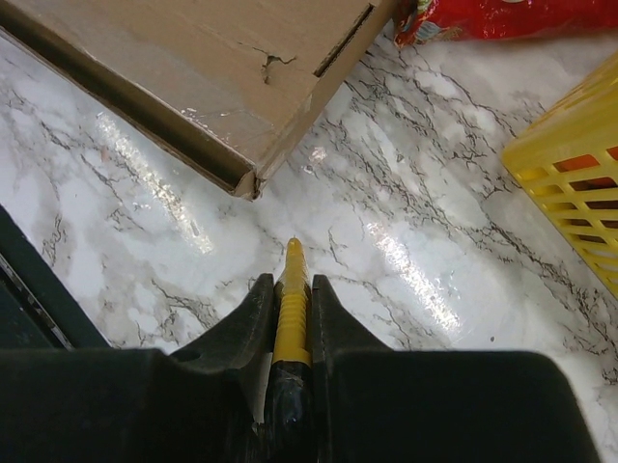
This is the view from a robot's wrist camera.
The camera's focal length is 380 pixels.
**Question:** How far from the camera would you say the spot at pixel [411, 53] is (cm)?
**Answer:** 28.9

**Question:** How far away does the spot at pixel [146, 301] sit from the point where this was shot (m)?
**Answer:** 0.301

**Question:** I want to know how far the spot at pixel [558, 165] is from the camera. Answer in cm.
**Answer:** 21.8

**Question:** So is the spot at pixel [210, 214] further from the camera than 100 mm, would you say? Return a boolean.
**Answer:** True

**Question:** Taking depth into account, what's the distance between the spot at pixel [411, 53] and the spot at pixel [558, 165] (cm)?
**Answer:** 13.9

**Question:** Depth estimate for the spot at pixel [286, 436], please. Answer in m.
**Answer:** 0.076

